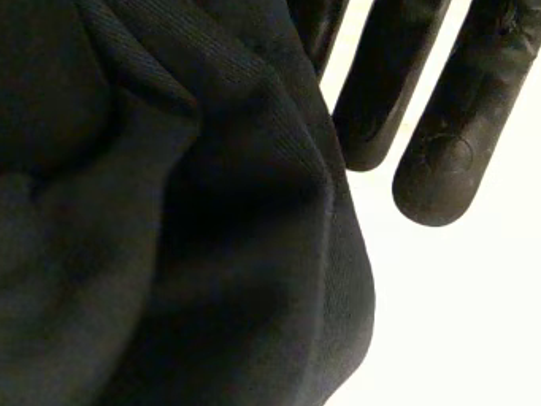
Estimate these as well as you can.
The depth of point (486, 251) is 575 mm.
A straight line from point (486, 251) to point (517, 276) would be 35 mm long.
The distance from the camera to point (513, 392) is 428 mm.
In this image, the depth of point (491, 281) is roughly 577 mm.
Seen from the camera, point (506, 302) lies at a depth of 573 mm.
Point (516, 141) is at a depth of 555 mm.
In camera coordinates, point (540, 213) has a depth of 554 mm.
